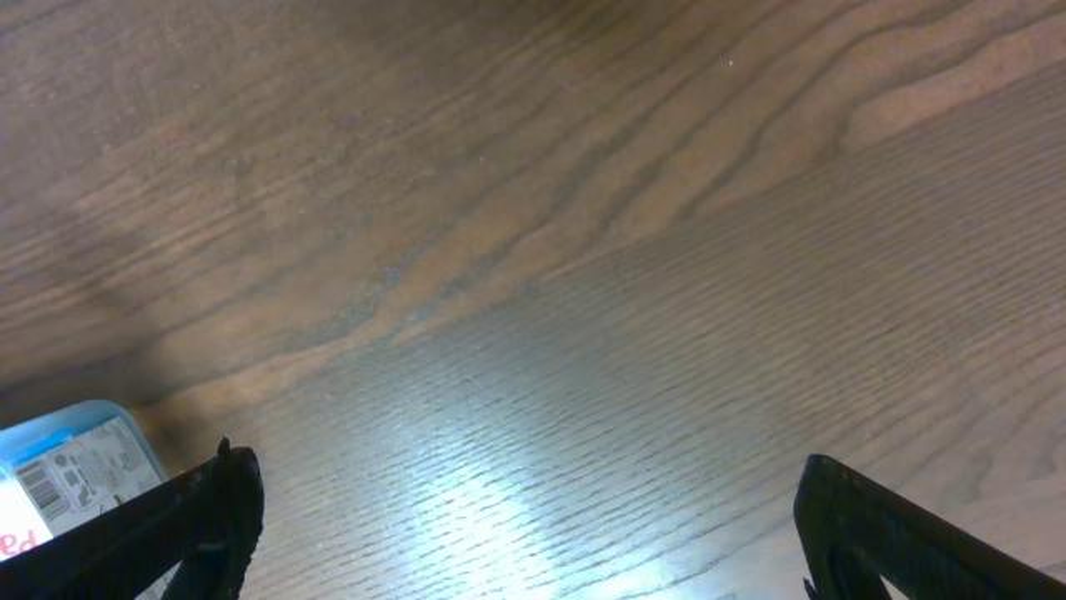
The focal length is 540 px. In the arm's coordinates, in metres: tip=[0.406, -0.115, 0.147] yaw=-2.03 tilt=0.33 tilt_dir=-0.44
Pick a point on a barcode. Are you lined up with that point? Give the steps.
Barcode: pixel (39, 484)
Going straight down, the gripper lands at: (531, 339)
Offset right in the picture ≈ -0.189 m
Offset up in the picture ≈ -0.049 m
Picture right, in the arm's axes = (cos(yaw), sin(yaw)) = (cos(-2.03), sin(-2.03)) = (-0.443, -0.896)
Picture up, in the arm's axes = (-sin(yaw), cos(yaw)) = (0.896, -0.443)
Move = offset right · picture right + offset up · picture up = -0.189 · (-0.443, -0.896) + (-0.049) · (0.896, -0.443) = (0.040, 0.191) m
New position = tip + move = (0.406, -0.115) + (0.040, 0.191) = (0.446, 0.076) m
Distance to move = √(0.040² + 0.191²) = 0.195 m
Lined up (within 0.02 m)? 0.195 ≥ 0.02, so no
